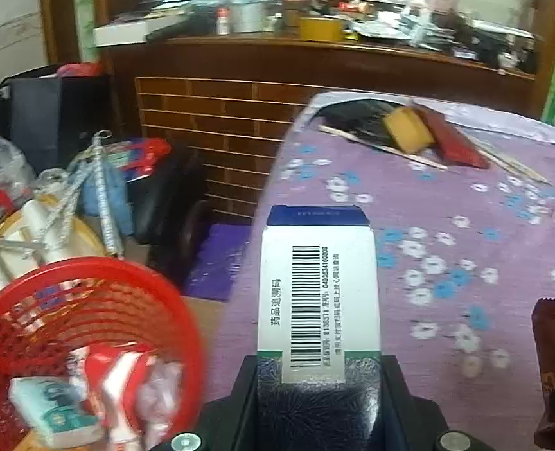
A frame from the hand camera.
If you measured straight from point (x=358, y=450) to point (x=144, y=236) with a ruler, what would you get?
0.859 m
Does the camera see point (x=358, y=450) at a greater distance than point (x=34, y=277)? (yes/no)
no
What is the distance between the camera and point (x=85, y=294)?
0.306 m
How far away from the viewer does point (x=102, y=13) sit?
0.983 m
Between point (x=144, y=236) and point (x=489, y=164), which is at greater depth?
point (x=144, y=236)
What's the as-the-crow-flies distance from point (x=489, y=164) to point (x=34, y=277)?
0.591 m
